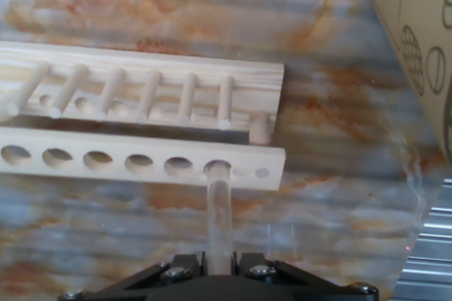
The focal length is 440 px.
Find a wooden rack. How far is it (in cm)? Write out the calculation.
Pixel: (116, 158)
Opposite edges: (114, 179), (123, 51)
Size in the image = √((123 − 114)² + (179 − 51)²) = 128 px
Actual size ≈ 10.1 cm
Distance = focal length × actual size / size in the image = 440 × 10.1 / 128 = 34.7 cm
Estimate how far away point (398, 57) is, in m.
0.255
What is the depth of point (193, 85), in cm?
34.5
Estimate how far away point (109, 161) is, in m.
0.332
